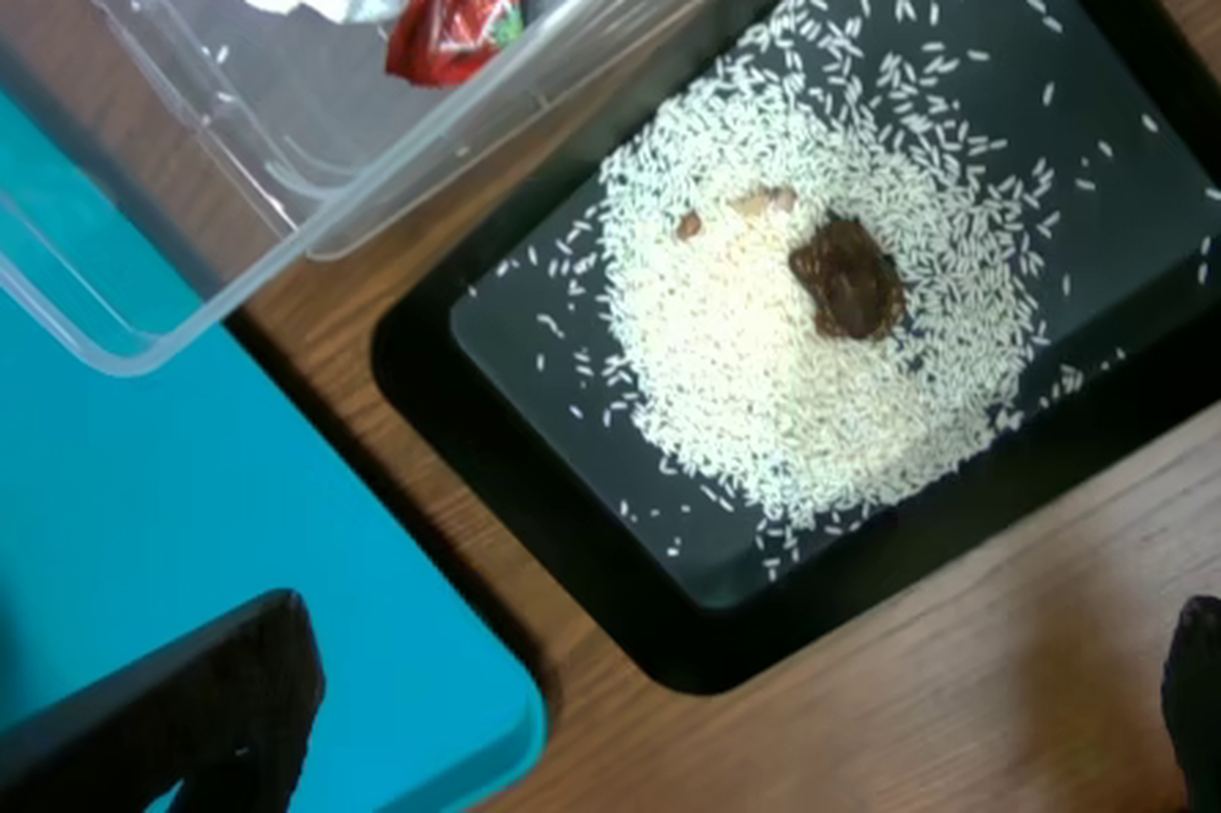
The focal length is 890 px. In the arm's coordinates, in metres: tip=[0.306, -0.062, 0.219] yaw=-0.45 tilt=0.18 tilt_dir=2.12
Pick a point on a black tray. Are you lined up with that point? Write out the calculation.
Black tray: pixel (1173, 329)
Spot straight below the gripper: (841, 209)
Gap right in the image ≈ 0.114 m
Gap up in the image ≈ -0.037 m
Image right, in the arm's axes = (cos(yaw), sin(yaw)) = (cos(-0.45), sin(-0.45)) = (0.900, -0.435)
Image up, in the arm's axes = (-sin(yaw), cos(yaw)) = (0.435, 0.900)
Move = gap right × image right + gap up × image up = 0.114 × (0.900, -0.435) + (-0.037) × (0.435, 0.900) = (0.087, -0.083) m
New position = tip + move = (0.306, -0.062) + (0.087, -0.083) = (0.393, -0.145) m
Length of the move = √(0.087² + (-0.083)²) = 0.120 m
Lined up (within 0.02 m)? 0.120 ≥ 0.02, so no
